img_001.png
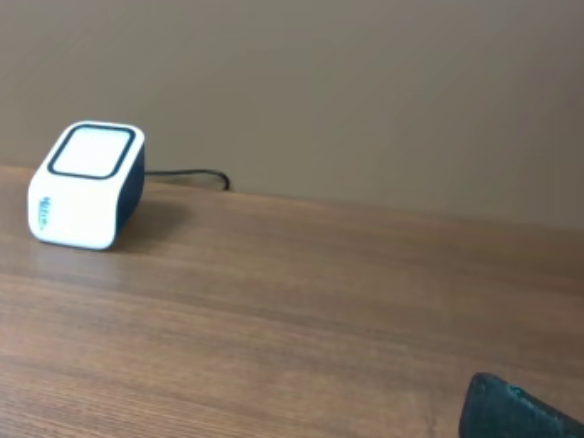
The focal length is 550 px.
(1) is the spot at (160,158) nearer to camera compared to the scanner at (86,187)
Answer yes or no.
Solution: no
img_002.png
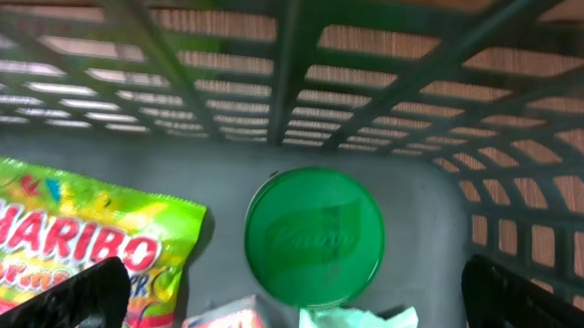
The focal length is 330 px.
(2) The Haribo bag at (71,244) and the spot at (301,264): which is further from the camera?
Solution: the Haribo bag at (71,244)
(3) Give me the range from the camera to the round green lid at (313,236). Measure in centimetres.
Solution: 14.9 centimeters
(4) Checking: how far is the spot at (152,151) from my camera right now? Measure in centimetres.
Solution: 22.2 centimeters
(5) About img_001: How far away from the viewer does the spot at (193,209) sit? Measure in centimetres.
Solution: 58.7 centimeters
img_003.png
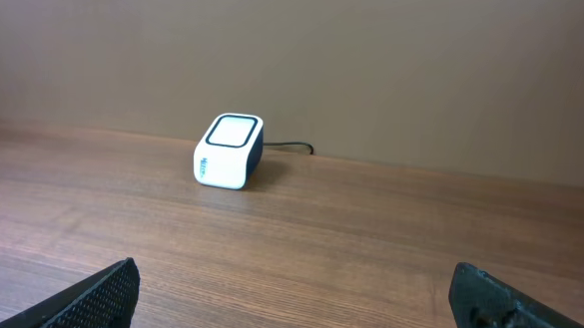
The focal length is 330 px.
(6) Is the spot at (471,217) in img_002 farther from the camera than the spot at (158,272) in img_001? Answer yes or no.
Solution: no
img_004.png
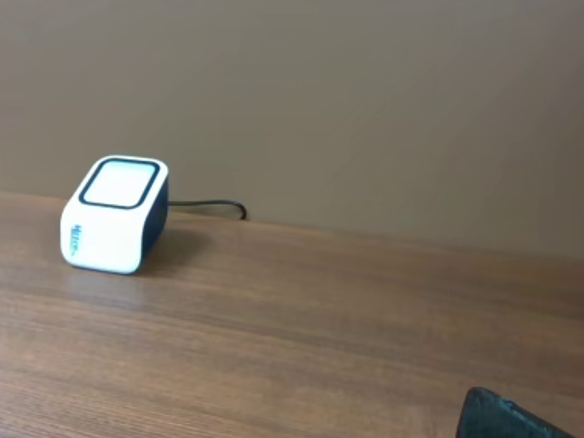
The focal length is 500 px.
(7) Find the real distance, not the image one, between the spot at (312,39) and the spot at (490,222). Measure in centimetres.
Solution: 29.1 centimeters
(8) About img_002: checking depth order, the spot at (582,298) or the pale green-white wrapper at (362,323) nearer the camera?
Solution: the spot at (582,298)
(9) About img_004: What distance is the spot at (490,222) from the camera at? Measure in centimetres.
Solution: 61.7 centimeters
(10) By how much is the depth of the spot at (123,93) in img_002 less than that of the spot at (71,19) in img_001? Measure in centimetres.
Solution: 43.4 centimeters
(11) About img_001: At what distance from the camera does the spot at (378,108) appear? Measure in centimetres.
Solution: 58.8 centimeters
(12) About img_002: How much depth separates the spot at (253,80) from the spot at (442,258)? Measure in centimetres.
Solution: 13.3 centimeters
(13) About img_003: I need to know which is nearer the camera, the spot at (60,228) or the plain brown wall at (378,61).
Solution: the spot at (60,228)
